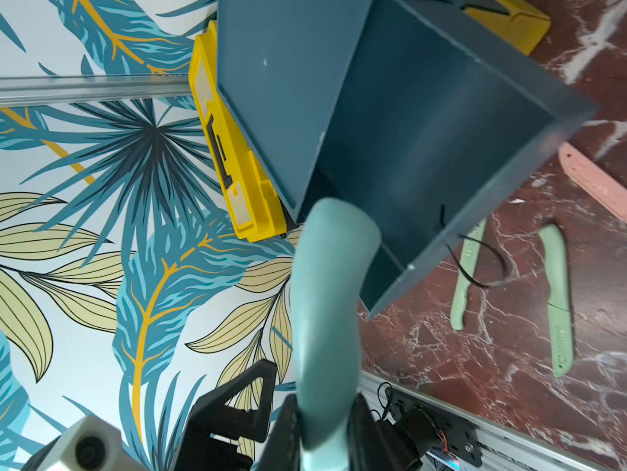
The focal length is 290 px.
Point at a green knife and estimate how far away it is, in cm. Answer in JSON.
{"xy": [555, 262], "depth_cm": 30.5}
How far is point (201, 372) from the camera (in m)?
0.649
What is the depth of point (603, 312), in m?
0.291
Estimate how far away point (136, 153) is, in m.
0.629
